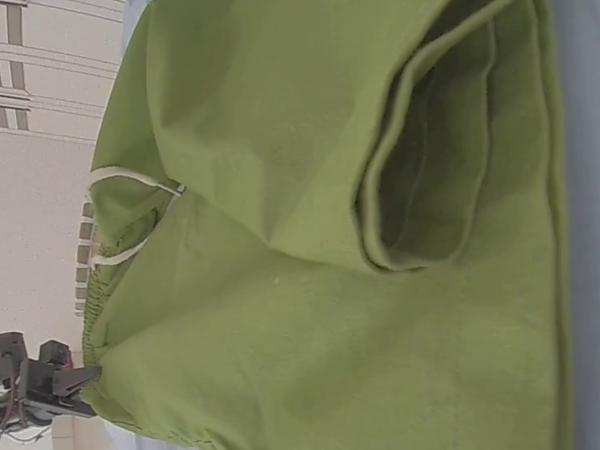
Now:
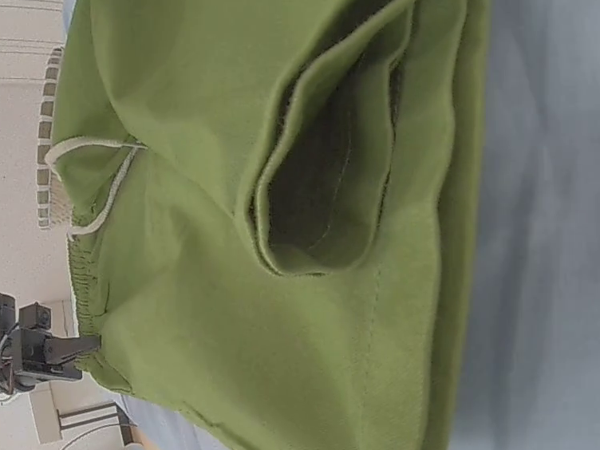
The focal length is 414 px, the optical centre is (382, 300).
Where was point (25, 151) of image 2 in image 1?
[71, 204]
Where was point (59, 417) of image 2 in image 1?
out of view
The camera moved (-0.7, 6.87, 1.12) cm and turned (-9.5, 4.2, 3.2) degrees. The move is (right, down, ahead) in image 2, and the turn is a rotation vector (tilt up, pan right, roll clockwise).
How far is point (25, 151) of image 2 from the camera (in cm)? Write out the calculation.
Same point in image 1: (71, 204)
Lens distortion: too large to triangulate
Depth ≈ 190.9 cm
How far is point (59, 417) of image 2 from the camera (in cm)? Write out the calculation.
Same point in image 1: out of view, so can't triangulate
Depth ≈ 263.1 cm
